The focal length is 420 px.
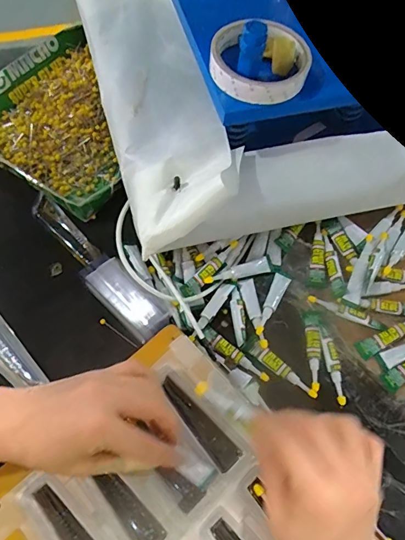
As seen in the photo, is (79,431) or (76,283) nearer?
(79,431)

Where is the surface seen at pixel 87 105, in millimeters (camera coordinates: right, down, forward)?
(-148, -212, 537)

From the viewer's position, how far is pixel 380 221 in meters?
0.498

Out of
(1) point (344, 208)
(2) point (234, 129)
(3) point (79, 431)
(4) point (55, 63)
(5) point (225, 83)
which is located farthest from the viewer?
(4) point (55, 63)

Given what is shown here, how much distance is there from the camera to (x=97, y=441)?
0.275m

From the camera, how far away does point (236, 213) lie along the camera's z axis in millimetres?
427

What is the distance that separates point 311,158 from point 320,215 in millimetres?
69

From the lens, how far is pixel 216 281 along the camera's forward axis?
448 millimetres

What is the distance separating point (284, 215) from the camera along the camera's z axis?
45.6 cm

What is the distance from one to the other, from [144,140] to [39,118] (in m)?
0.177

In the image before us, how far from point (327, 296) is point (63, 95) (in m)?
0.416

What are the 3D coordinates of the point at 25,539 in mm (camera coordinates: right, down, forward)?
(-133, 203, 313)

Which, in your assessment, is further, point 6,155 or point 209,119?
point 6,155

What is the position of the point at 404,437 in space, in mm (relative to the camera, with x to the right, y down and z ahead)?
(196, 163, 405)

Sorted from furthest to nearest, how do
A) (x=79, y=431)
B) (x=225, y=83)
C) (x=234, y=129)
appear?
(x=234, y=129) → (x=225, y=83) → (x=79, y=431)

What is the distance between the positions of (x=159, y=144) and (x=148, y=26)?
0.204 meters

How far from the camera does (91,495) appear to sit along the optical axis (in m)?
0.329

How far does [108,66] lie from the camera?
1.610 feet

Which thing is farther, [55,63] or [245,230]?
[55,63]

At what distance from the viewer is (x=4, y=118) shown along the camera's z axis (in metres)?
0.530

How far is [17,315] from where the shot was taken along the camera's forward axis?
43.3cm

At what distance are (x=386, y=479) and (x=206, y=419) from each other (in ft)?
0.586

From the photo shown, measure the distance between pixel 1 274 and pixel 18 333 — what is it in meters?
0.076
